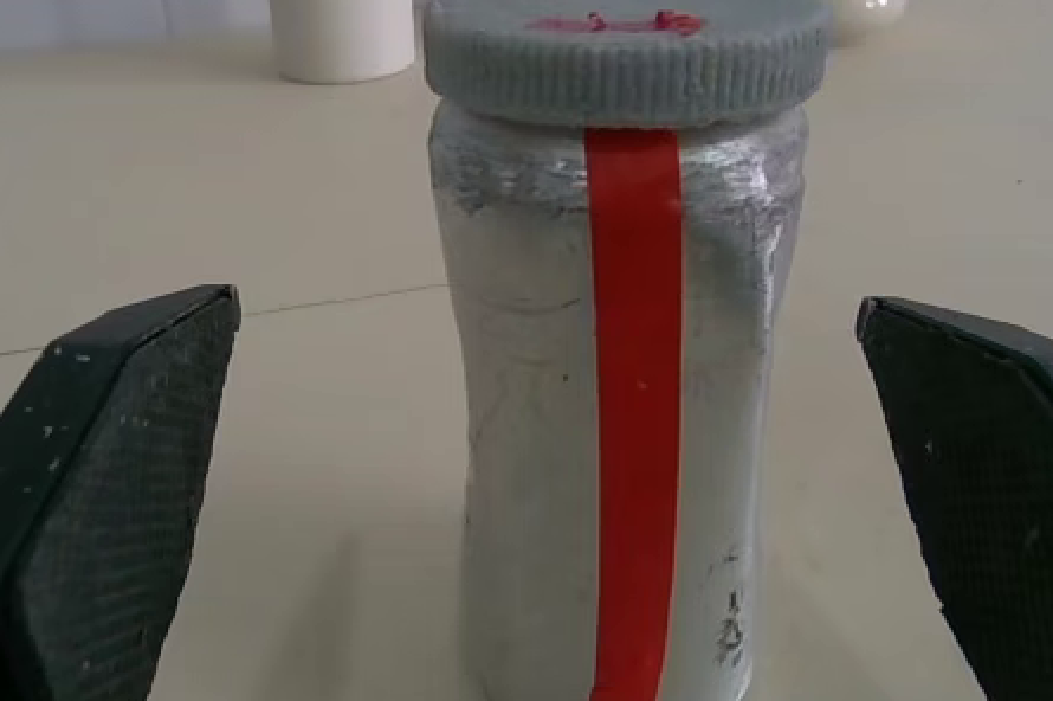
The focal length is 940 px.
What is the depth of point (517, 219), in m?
0.10
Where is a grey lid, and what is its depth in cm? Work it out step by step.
Location: (505, 48)
Edges: (424, 46), (827, 46)
Apparent size = 827 - 424 = 403 px
Actual size ≈ 4.4 cm
Distance from the camera = focal length * actual size / apparent size = 940 * 4.4 / 403 = 10.3 cm
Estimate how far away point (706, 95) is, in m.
0.10
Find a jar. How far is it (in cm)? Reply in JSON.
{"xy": [621, 131], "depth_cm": 9.8}
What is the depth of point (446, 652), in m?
0.16
